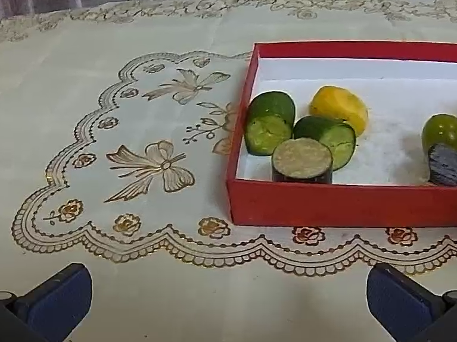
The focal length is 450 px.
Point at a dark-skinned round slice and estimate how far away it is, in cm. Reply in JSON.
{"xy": [302, 162], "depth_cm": 23.6}
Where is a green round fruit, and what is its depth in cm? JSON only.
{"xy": [447, 135], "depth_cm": 25.1}
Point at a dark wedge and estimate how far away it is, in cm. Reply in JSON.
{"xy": [454, 166], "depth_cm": 22.2}
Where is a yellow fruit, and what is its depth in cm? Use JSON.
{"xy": [338, 109], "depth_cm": 29.6}
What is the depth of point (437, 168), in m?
0.225
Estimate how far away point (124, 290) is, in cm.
21.8
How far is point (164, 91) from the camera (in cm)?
39.3
